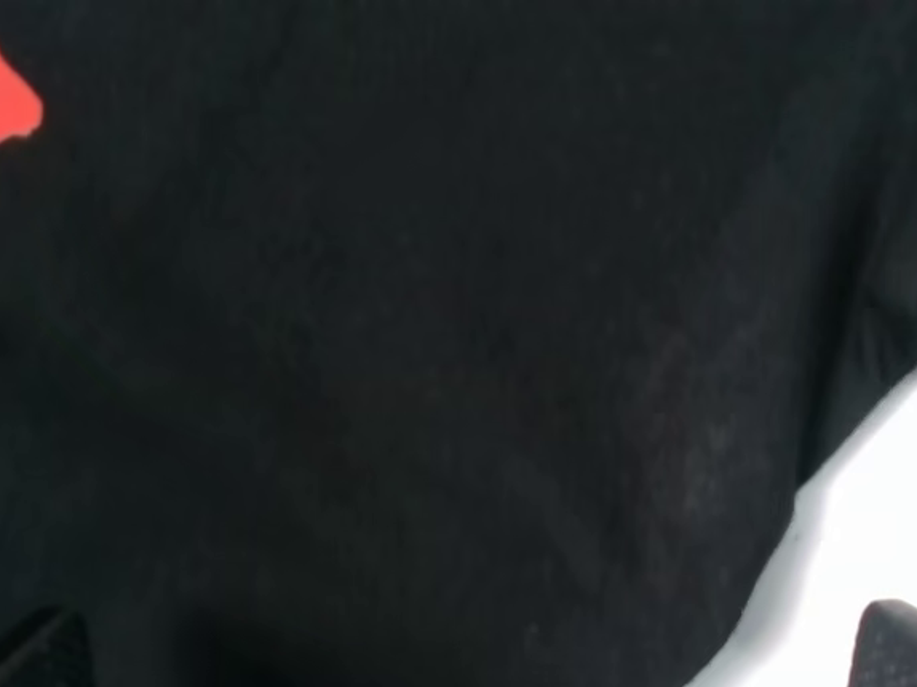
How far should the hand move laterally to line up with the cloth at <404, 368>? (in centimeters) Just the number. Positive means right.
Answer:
-0.8
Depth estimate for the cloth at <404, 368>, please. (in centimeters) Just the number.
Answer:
12.4
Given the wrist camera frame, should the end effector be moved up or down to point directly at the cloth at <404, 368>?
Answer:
up
